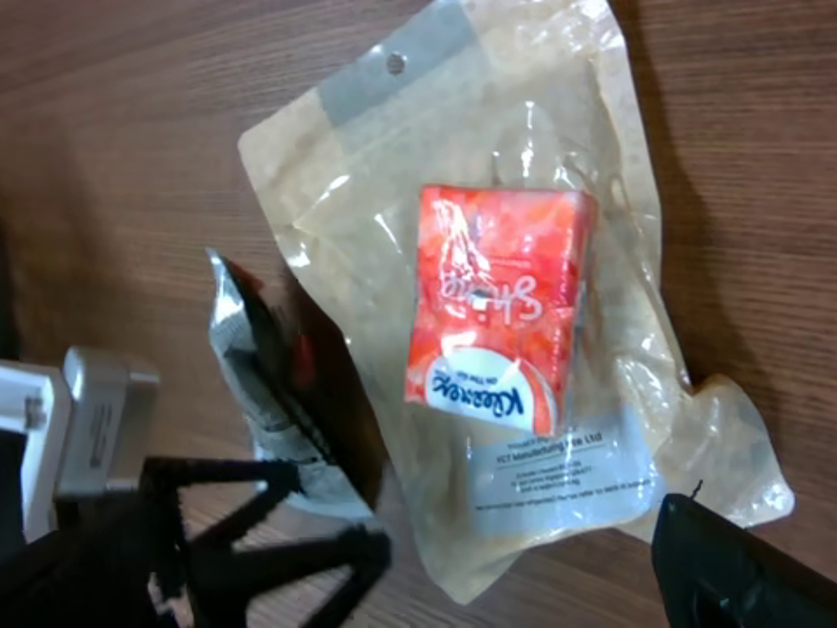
grip width for the orange packet (cm) ... 5.3
